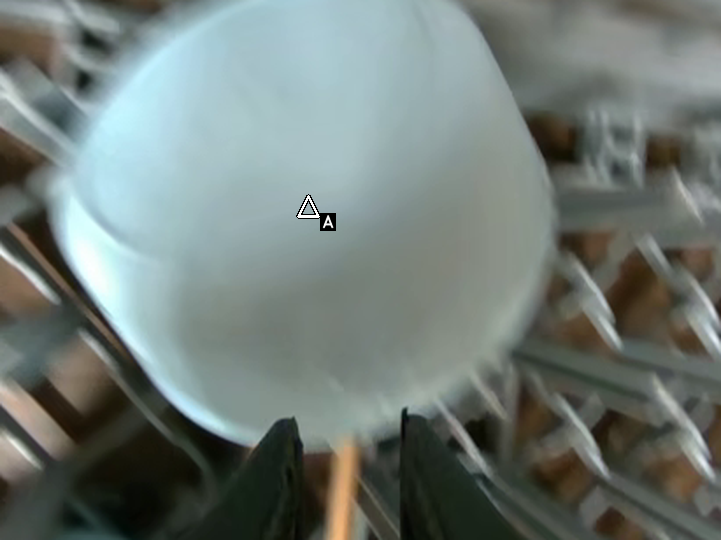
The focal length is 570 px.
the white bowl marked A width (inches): 3.9
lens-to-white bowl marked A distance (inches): 4.6
